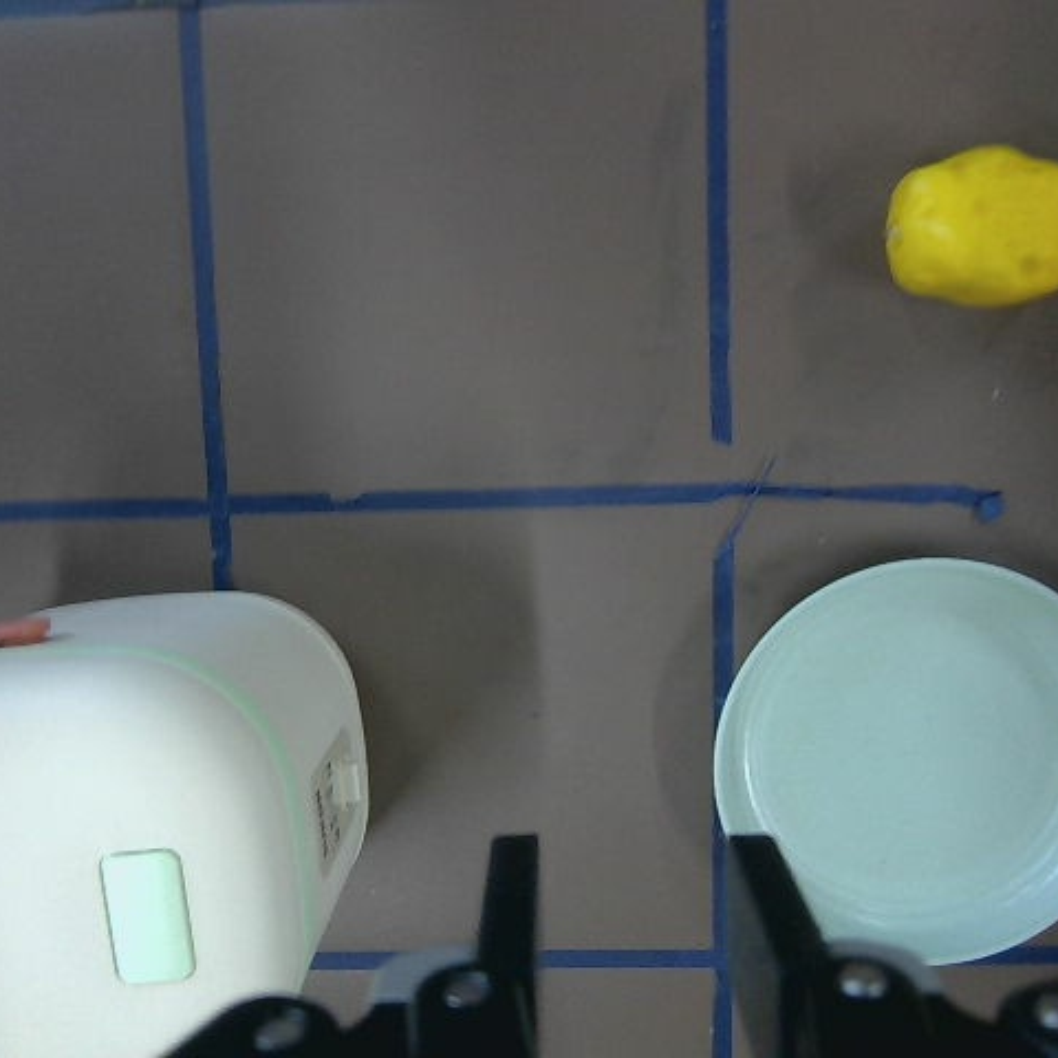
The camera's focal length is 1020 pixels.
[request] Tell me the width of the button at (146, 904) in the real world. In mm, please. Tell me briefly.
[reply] Edge to edge, the button at (146, 904) spans 26 mm.
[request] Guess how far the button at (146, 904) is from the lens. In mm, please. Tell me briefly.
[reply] The scene depth at the button at (146, 904) is 325 mm.
